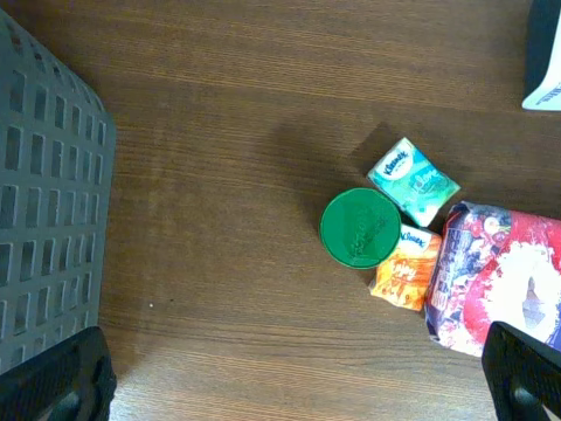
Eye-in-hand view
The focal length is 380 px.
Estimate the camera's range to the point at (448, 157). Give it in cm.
I'd say 38.1cm.
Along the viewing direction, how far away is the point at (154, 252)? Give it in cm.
Around 40.5cm.
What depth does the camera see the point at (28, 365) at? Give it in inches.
The point at (28, 365) sits about 2.9in away.
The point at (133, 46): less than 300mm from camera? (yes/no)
no
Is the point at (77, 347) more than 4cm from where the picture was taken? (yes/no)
yes
